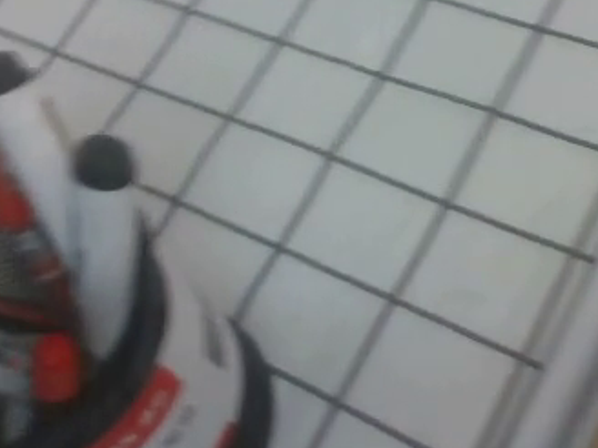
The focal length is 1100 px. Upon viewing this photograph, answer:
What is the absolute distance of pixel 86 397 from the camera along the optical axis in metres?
0.282

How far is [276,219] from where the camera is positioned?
15.25 inches

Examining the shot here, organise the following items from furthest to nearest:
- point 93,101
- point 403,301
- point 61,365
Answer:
point 93,101, point 403,301, point 61,365

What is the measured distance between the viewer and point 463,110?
1.263ft

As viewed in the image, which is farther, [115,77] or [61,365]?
[115,77]

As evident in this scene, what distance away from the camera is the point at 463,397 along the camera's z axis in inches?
13.09

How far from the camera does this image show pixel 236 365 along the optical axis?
0.334 meters

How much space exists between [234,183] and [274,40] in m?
0.064

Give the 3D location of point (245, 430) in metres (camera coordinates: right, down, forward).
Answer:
(-0.016, 0.062, 0.334)

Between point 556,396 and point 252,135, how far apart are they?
154 millimetres

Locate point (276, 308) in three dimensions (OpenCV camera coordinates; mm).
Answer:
(-8, 28, 369)

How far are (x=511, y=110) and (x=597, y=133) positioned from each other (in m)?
0.032

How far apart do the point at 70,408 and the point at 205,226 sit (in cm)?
12.6

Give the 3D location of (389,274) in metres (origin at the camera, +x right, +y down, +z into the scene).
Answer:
(0.030, 0.017, 0.362)

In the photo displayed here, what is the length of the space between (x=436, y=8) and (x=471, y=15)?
1.4 centimetres

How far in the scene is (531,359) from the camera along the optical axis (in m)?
0.330

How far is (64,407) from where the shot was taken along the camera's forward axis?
28.2 centimetres

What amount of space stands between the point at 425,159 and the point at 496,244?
0.143ft

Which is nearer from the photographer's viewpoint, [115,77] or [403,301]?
[403,301]

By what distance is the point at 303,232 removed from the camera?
38.1 cm

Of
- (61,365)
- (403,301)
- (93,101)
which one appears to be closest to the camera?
(61,365)

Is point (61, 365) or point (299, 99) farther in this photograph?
point (299, 99)

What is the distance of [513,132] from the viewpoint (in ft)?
1.223
